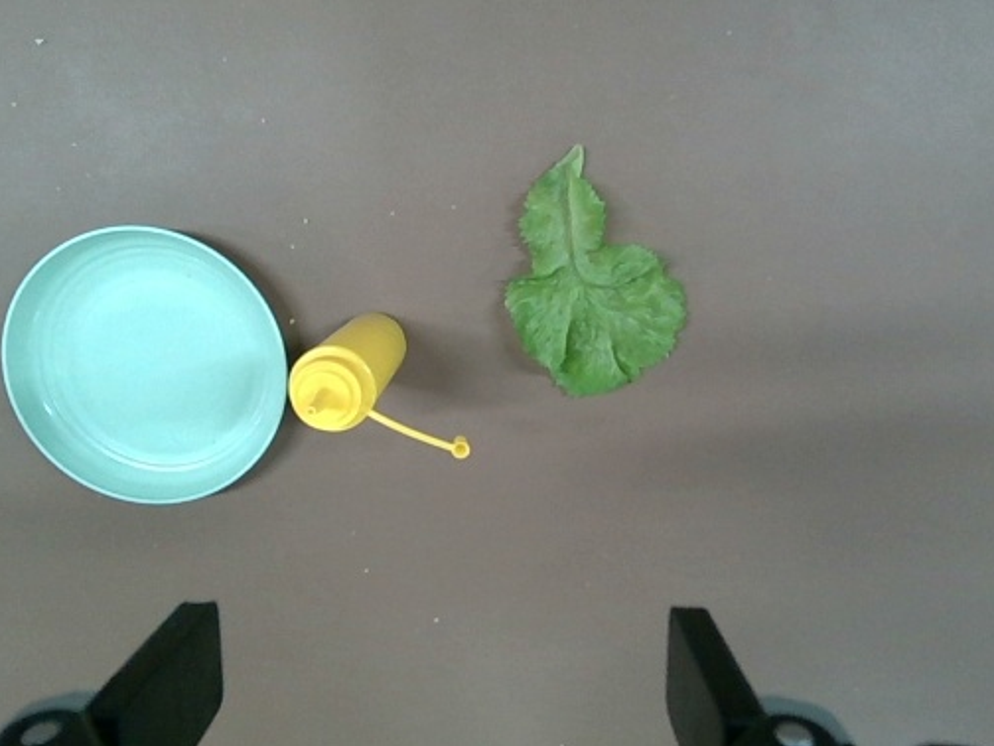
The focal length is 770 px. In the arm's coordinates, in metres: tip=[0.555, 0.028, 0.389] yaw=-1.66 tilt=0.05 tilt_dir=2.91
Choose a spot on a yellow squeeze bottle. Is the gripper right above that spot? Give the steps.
Yellow squeeze bottle: at (342, 377)
Where the gripper would land: (486, 338)
Gap right in the picture ~ -0.073 m
Gap up in the picture ~ 0.004 m
Picture right, in the arm's axes = (cos(yaw), sin(yaw)) = (cos(-1.66), sin(-1.66)) = (-0.089, -0.996)
Picture up, in the arm's axes = (-sin(yaw), cos(yaw)) = (0.996, -0.089)
Move = gap right * picture right + gap up * picture up = -0.073 * (-0.089, -0.996) + 0.004 * (0.996, -0.089) = (0.010, 0.072) m
Goal = tip + move = (0.555, 0.028) + (0.010, 0.072) = (0.565, 0.100) m
Distance to move = sqrt(0.010**2 + 0.072**2) = 0.073 m
Lined up (within 0.02 m)? 0.073 >= 0.02, so no
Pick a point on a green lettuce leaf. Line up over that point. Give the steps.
Green lettuce leaf: at (600, 308)
Where the gripper would land: (486, 338)
Gap right in the picture ~ 0.080 m
Gap up in the picture ~ 0.022 m
Picture right, in the arm's axes = (cos(yaw), sin(yaw)) = (cos(-1.66), sin(-1.66)) = (-0.089, -0.996)
Picture up, in the arm's axes = (-sin(yaw), cos(yaw)) = (0.996, -0.089)
Move = gap right * picture right + gap up * picture up = 0.080 * (-0.089, -0.996) + 0.022 * (0.996, -0.089) = (0.015, -0.082) m
Goal = tip + move = (0.555, 0.028) + (0.015, -0.082) = (0.570, -0.054) m
Distance to move = sqrt(0.015**2 + (-0.082)**2) = 0.083 m
Already lined up (within 0.02 m)? 0.083 >= 0.02, so no
